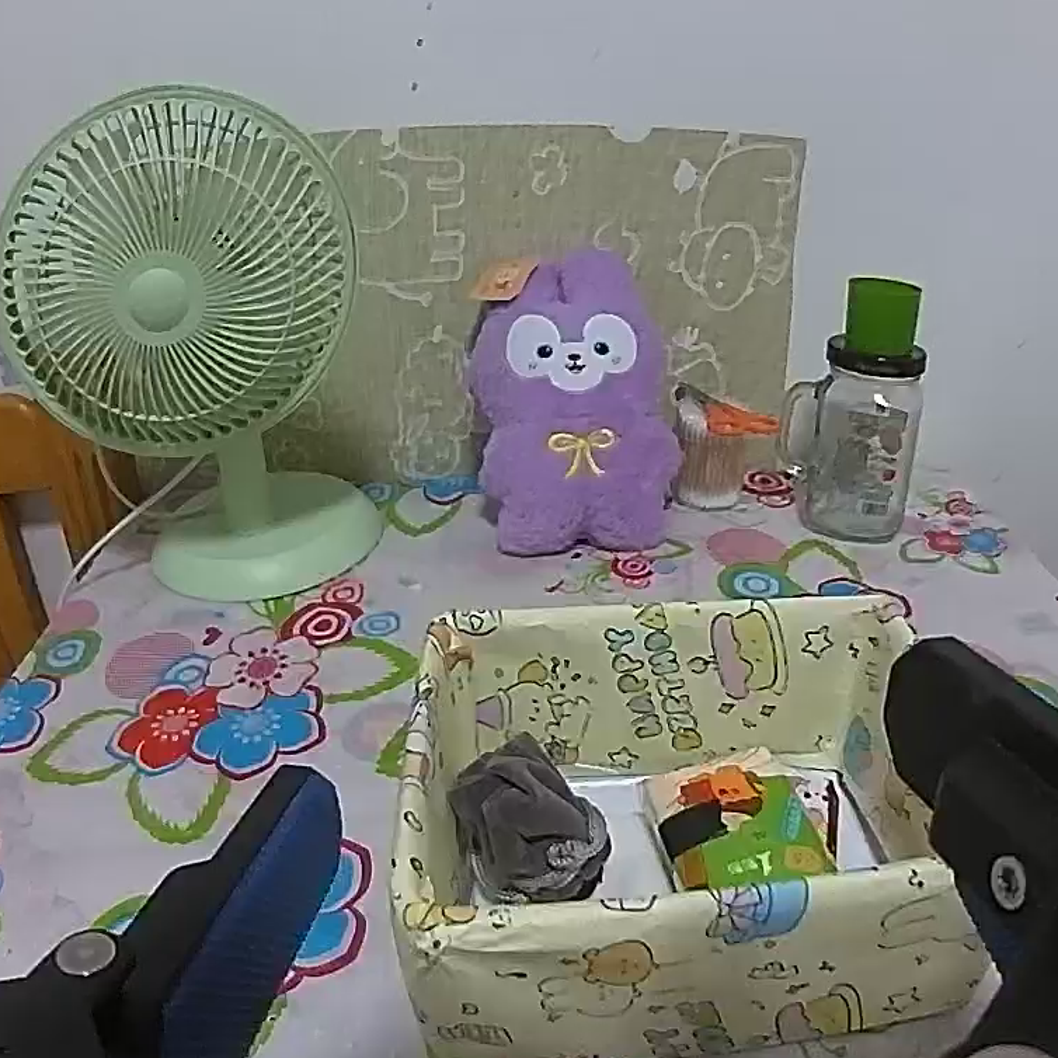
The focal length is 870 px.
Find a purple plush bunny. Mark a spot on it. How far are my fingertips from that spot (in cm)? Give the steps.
Where the fingertips would meet: pixel (640, 768), depth ~ 13.1 cm
Purple plush bunny: pixel (578, 417), depth ~ 57.2 cm
Forward = object depth - fingertip depth = 57.2 - 13.1 = 44.1 cm
Right of the fingertips ~ -4.2 cm
Down from the fingertips ~ -11.9 cm
Total distance = sqrt(forward**2 + right**2 + down**2) = sqrt(44.1**2 + (-4.2)**2 + (-11.9)**2) = 45.9 cm
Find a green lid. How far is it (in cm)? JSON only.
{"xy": [884, 316], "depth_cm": 55.7}
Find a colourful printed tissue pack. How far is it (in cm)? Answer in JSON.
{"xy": [744, 820], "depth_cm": 29.5}
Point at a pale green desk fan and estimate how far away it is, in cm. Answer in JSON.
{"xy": [176, 291], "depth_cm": 38.5}
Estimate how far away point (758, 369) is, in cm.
70.6
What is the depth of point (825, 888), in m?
0.22
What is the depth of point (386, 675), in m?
0.46
